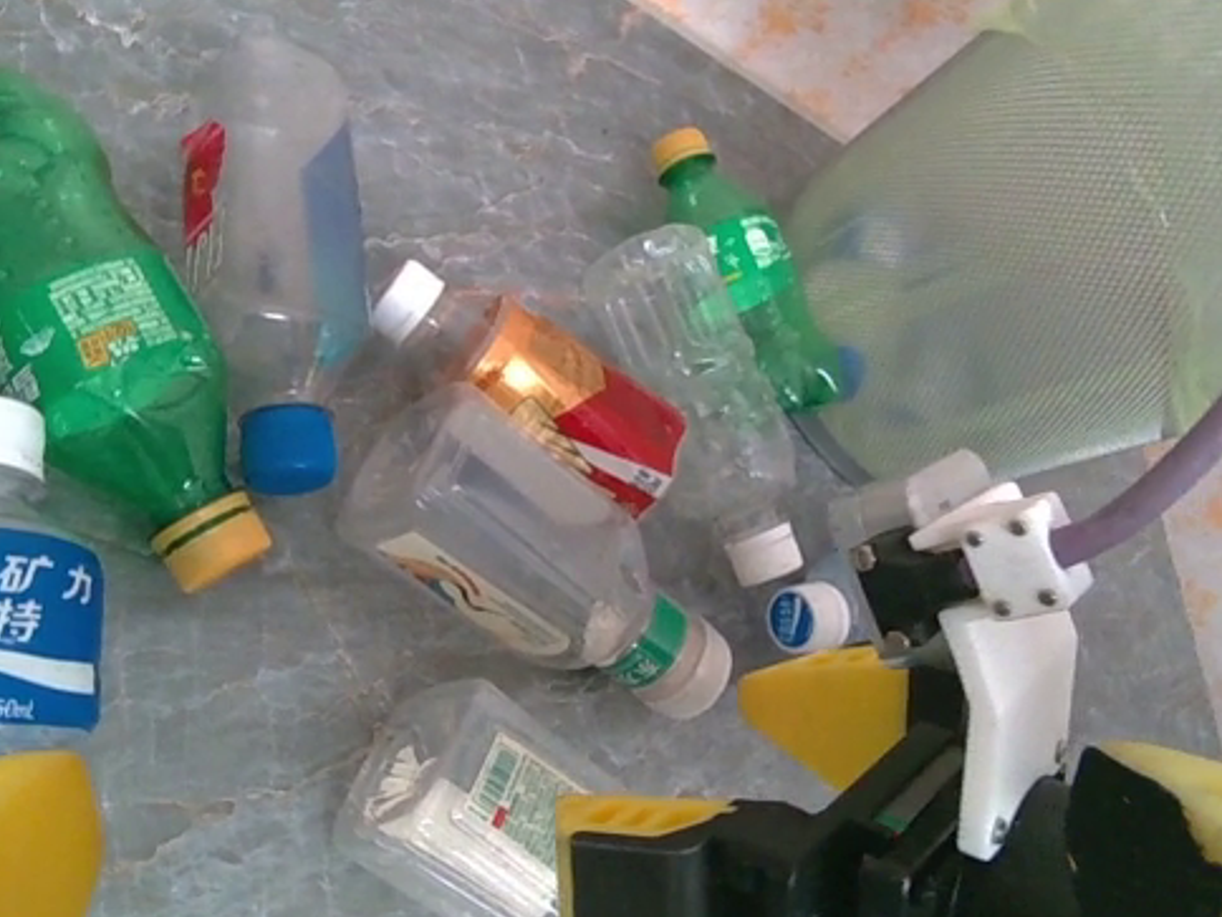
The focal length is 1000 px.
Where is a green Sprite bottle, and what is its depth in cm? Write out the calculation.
Pixel: (796, 357)
Edge pixels: (668, 134), (833, 400)
Span in the image = √((833 - 668)² + (400 - 134)²) = 313 px
Real span ≈ 16.2 cm
Depth = focal length × real span / span in the image = 1000 × 16.2 / 313 = 51.8 cm
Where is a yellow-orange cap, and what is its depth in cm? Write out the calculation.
Pixel: (218, 539)
Edge pixels: (170, 567), (257, 516)
Span in the image = √((257 - 170)² + (567 - 516)²) = 101 px
Real span ≈ 2.8 cm
Depth = focal length × real span / span in the image = 1000 × 2.8 / 101 = 27.7 cm
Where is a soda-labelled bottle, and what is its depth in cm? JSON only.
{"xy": [84, 327], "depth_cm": 27.3}
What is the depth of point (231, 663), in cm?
32.0
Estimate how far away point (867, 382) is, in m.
0.505
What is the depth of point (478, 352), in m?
0.364
